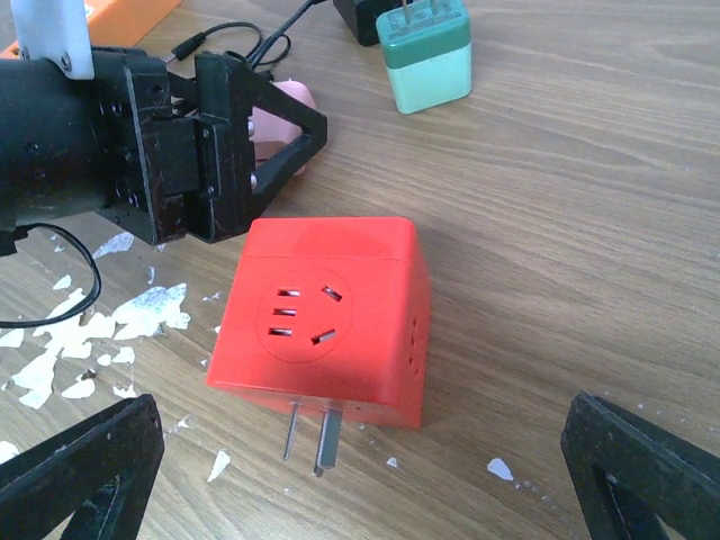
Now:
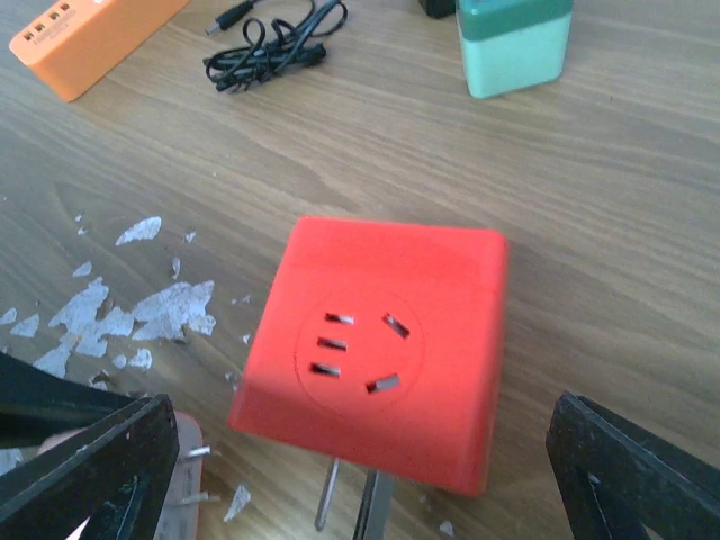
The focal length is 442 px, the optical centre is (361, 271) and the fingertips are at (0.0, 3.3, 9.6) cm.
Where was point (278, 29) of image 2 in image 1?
[229, 60]
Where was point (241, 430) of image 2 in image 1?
[216, 385]
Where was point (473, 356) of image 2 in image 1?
[388, 309]
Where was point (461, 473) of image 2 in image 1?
[384, 393]
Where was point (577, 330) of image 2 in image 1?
[487, 297]
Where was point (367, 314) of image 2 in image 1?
[310, 287]
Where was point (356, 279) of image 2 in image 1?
[300, 262]
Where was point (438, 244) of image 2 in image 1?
[361, 230]
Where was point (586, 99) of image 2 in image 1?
[491, 111]
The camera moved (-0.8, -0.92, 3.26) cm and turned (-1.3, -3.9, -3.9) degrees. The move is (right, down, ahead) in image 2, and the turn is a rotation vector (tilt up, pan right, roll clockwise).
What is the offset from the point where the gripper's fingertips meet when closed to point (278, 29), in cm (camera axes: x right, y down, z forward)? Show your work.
In image 1: (229, 60)
Lens distortion: small
Without the rotation = (229, 60) rotated by (1.3, 3.9, 3.9) degrees = (275, 44)
Disparity in y = 44 - 29 = 15 px
Pixels from centre = 44 - 271 = -227 px
Depth = (focal length * move down - pixels from centre * move ahead) / disparity = (442 * (-0.92) - (-227) * 3.26) / 15 = (-406.64 - (-740.02)) / 15 = 333.38 / 15 = 22.2 cm
Right of the camera = (x - centre x) * depth / focal length = (278 - 361) * 22.2 / 442 = -4.2 cm
Down from the camera = (y - centre y) * depth / focal length = (29 - 271) * 22.2 / 442 = -12.2 cm
From the fingertips = (right, down, depth) - fingertips = (-4.2, -12.2, 22.2) - (0.0, 3.3, 9.6) = (-4.2, -15.5, 12.6) cm
Would the fingertips close on that exact spot? no
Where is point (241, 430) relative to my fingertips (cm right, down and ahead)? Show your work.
In image 1: (216, 385)
Lens distortion: small
Without the rotation = (216, 385) rotated by (1.3, 3.9, 3.9) degrees = (242, 363)
Disparity in y = 363 - 430 = -67 px
Pixels from centre = 363 - 271 = 92 px
Depth = (focal length * move down - pixels from centre * move ahead) / disparity = (442 * (-0.92) - 92 * 3.26) / (-67) = (-406.64 - 299.92) / (-67) = -706.56 / (-67) = 10.5 cm
Right of the camera = (x - centre x) * depth / focal length = (241 - 361) * 10.5 / 442 = -2.9 cm
Down from the camera = (y - centre y) * depth / focal length = (430 - 271) * 10.5 / 442 = 3.8 cm
From the fingertips = (right, down, depth) - fingertips = (-2.9, 3.8, 10.5) - (0.0, 3.3, 9.6) = (-2.9, 0.5, 0.9) cm
Would the fingertips close on that exact spot? maybe
